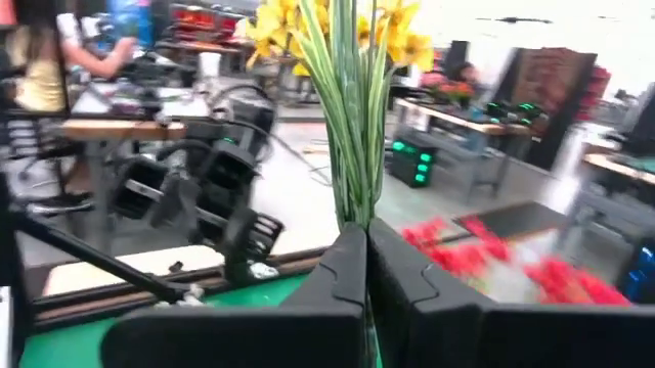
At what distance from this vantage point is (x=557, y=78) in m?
4.07

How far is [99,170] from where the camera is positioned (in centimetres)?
171.8

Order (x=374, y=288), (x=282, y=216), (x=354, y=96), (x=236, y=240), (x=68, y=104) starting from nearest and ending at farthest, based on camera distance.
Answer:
(x=374, y=288) < (x=354, y=96) < (x=236, y=240) < (x=68, y=104) < (x=282, y=216)

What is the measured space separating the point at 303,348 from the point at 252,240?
0.37m

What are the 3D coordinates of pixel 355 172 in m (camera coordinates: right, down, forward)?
(0.010, -0.003, 0.118)

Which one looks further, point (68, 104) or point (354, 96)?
point (68, 104)

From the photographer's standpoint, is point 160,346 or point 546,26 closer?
point 160,346

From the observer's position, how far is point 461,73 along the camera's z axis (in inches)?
157.02

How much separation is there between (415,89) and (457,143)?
98.8 cm

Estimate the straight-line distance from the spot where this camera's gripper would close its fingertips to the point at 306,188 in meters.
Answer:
3.30

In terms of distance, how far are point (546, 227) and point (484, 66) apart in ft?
6.96

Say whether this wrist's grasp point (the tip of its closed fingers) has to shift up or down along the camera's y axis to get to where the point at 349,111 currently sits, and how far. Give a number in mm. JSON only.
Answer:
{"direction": "up", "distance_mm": 43}

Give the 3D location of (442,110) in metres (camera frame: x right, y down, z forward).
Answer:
(1.317, -0.810, 3.768)

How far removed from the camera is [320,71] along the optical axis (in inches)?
4.67

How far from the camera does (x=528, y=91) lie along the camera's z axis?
4.17m

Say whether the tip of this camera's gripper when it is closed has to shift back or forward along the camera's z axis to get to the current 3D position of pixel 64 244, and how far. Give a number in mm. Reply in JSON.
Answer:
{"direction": "forward", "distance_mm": 434}

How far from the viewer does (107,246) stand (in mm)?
1886

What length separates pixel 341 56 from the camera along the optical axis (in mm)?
118

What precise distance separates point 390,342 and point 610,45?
17.999 ft

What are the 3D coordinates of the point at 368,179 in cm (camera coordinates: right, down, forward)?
(1.5, -0.1, 11.9)

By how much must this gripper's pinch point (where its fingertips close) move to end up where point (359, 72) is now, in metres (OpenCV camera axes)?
(0.001, -0.058, 0.009)

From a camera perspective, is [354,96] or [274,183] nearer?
[354,96]

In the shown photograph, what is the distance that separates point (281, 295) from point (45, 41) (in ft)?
5.98

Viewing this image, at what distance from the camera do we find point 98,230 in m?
1.84

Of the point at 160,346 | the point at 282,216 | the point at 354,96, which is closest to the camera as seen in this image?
the point at 160,346

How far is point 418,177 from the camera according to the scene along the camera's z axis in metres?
3.81

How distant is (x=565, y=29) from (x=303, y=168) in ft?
12.18
